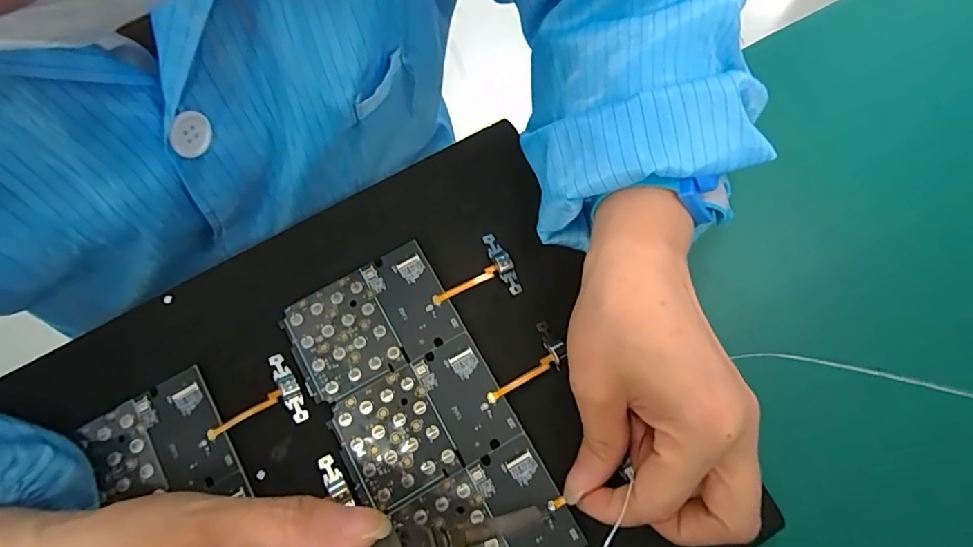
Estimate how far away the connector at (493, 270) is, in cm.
26.3
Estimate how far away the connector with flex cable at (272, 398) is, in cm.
24.4
